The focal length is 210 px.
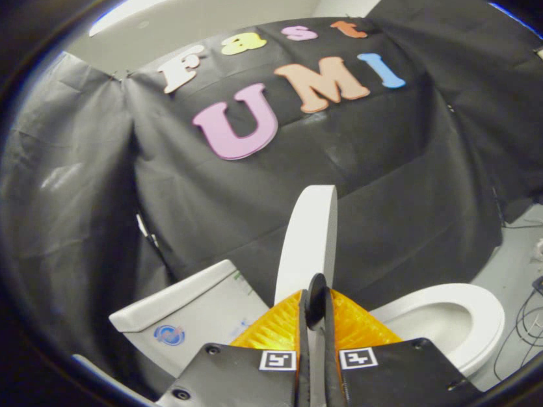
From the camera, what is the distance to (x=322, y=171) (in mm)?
698

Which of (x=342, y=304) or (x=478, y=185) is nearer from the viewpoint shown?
(x=342, y=304)

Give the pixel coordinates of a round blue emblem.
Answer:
(168, 335)

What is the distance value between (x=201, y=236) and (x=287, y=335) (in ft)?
2.144

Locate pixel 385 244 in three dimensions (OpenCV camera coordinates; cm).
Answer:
(39.3, 16.7, 65.2)

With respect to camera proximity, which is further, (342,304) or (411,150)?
(411,150)

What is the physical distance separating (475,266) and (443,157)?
604mm

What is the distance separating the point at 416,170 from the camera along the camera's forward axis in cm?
68.7

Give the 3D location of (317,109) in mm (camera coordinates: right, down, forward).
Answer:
(152, -403, 709)

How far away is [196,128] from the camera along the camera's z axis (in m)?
0.760

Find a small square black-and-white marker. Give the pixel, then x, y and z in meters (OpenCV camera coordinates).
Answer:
(278, 360), at (-0.002, 0.068, 0.060)

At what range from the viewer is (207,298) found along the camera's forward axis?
30.5cm

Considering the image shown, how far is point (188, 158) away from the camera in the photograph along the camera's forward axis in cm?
74.3

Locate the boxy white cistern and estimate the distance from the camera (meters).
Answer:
(187, 311), 0.253 meters

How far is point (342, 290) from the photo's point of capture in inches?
24.95

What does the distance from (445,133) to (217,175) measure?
103.2cm

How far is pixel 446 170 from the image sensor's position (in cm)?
68.3

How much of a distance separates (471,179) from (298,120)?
2.835 feet

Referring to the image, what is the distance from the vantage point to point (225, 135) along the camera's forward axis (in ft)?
2.421
